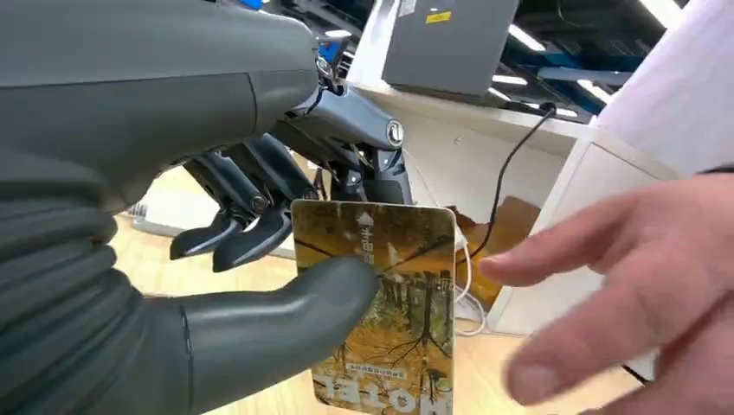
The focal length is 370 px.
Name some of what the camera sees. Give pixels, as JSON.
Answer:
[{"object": "card", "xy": [381, 302]}]

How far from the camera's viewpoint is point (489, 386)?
0.312m
